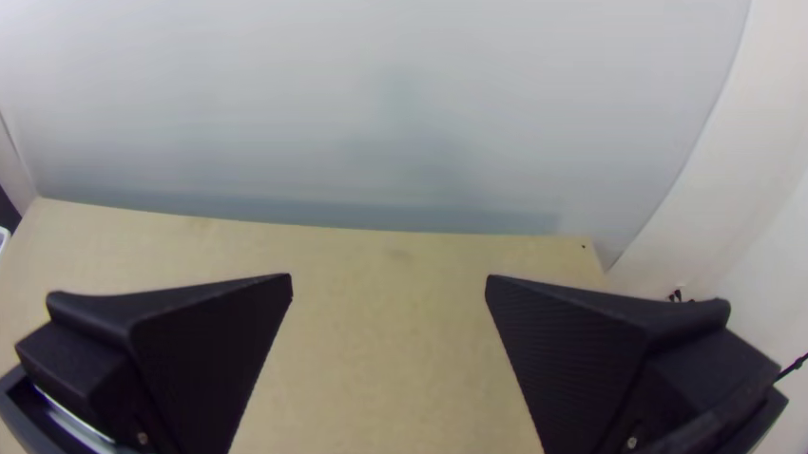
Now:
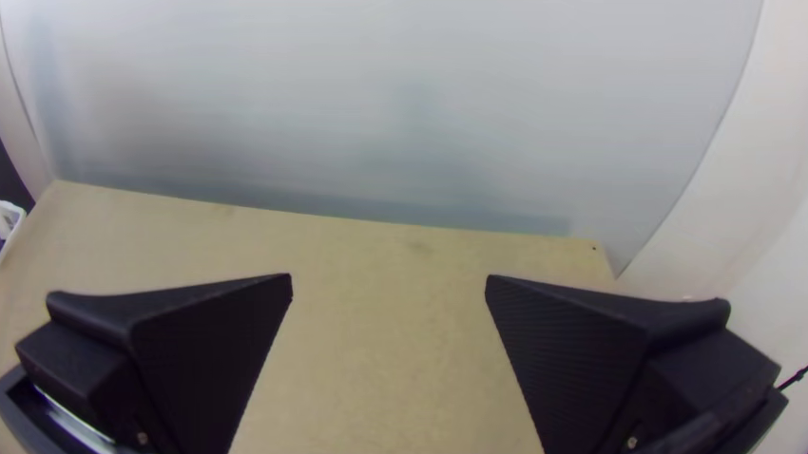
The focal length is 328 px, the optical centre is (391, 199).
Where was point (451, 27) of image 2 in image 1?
[426, 23]
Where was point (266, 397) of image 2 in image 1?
[251, 415]
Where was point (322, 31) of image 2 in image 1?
[293, 33]
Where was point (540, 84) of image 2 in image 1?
[522, 79]
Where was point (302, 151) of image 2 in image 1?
[279, 157]
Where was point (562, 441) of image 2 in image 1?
on the gripper
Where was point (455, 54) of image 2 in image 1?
[432, 51]
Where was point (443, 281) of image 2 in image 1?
[426, 289]
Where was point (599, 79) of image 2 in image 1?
[584, 72]
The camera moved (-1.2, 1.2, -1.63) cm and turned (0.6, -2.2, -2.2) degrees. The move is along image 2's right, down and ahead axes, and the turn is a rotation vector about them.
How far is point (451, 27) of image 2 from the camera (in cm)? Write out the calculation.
Same point in image 1: (426, 23)
Lens distortion: too large to triangulate
Depth by eye ≈ 38.9 cm
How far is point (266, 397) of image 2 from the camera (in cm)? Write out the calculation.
Same point in image 1: (251, 415)
Lens distortion: too large to triangulate
Depth by eye ≈ 28.1 cm
